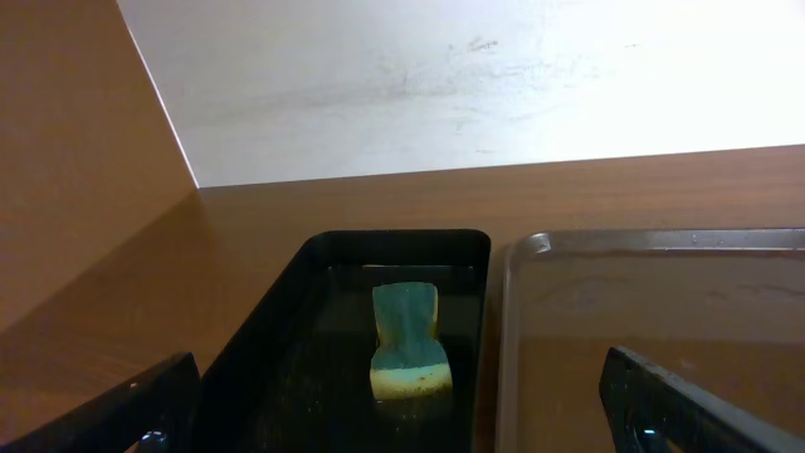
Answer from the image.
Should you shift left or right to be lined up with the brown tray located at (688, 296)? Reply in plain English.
My answer: right.

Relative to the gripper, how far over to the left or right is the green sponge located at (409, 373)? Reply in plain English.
Close to 0.4cm right.

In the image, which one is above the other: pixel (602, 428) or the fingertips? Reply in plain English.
The fingertips appear above pixel (602, 428) in the image.

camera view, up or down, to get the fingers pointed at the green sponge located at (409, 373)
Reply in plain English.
Move down in the image.

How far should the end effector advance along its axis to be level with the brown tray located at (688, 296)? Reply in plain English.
About 19.8cm along the axis.

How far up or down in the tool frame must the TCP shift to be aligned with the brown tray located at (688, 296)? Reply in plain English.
You'd move 12.1cm down.

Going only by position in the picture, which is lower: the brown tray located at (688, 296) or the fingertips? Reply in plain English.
In the picture, the fingertips appear lower than the brown tray located at (688, 296).

